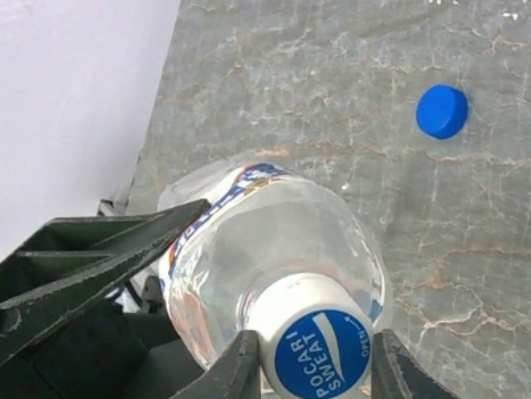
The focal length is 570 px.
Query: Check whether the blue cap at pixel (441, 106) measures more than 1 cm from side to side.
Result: Yes.
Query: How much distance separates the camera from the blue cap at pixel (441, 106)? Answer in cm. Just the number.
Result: 32.9
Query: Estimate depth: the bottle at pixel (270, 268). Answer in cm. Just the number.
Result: 16.3
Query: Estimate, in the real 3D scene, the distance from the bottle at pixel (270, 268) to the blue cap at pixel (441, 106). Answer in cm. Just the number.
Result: 20.9
